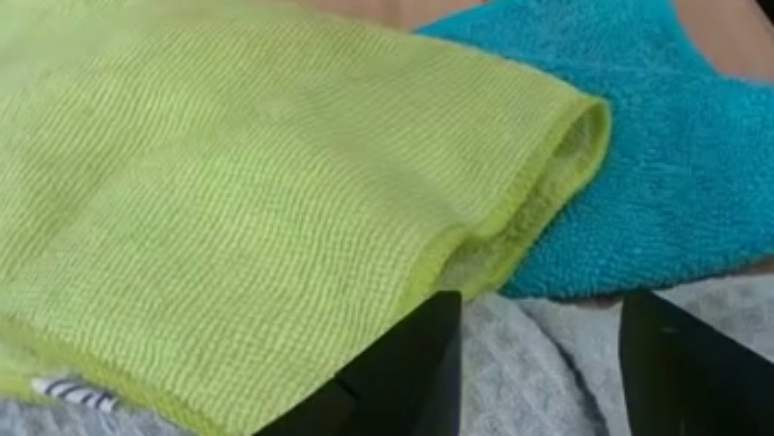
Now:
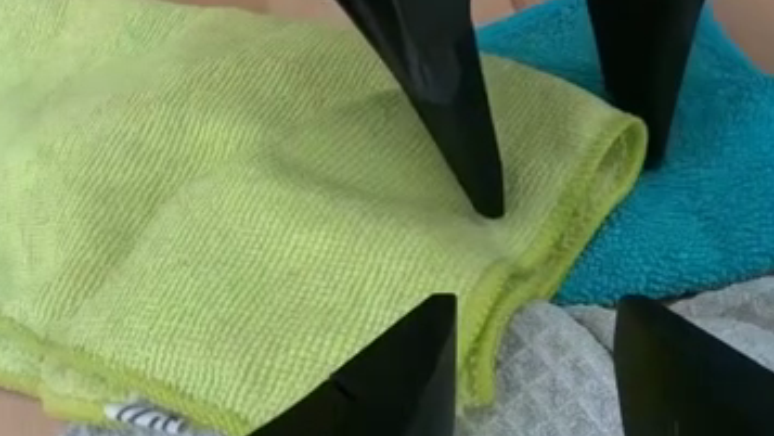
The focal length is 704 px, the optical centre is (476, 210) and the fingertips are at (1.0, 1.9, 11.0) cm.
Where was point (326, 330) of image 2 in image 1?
[274, 316]
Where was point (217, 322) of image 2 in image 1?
[162, 300]
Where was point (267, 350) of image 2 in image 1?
[212, 332]
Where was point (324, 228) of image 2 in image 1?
[276, 210]
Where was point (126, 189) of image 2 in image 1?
[73, 158]
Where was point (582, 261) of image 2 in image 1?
[537, 251]
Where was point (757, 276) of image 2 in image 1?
[707, 276]
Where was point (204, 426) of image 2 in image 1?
[141, 405]
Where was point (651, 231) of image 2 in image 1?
[607, 224]
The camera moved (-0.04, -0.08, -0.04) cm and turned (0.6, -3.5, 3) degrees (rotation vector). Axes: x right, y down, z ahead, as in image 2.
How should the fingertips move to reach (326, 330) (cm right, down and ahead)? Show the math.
Same point in image 1: (274, 316)
Lens distortion: small
Without the rotation = (274, 316) rotated by (-0.6, 3.5, -3) degrees = (325, 331)
Disparity in x = 325 − 326 = -1 px, too small to triangulate
Estimated depth ≈ 14.4 cm
Right of the camera = (x − centre x) × depth / focal length = (326 − 476) × 14.4 / 704 = -3.1 cm
Down from the camera = (y − centre y) × depth / focal length = (330 − 210) × 14.4 / 704 = 2.5 cm
Offset = (right, down, depth) − fingertips = (-3.1, 2.5, 14.4) − (1.0, 1.9, 11.0) = (-4.1, 0.6, 3.4) cm
Would closing now pinch that exact spot? no
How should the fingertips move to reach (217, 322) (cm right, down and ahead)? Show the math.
Same point in image 1: (162, 300)
Lens distortion: small
Without the rotation = (162, 300) rotated by (-0.6, 3.5, -3) degrees = (217, 320)
Disparity in y = 320 − 322 = -2 px, too small to triangulate
Estimated depth ≈ 14.9 cm
Right of the camera = (x − centre x) × depth / focal length = (217 − 476) × 14.9 / 704 = -5.5 cm
Down from the camera = (y − centre y) × depth / focal length = (322 − 210) × 14.9 / 704 = 2.4 cm
Offset = (right, down, depth) − fingertips = (-5.5, 2.4, 14.9) − (1.0, 1.9, 11.0) = (-6.5, 0.5, 3.9) cm
Would closing now pinch that exact spot? no
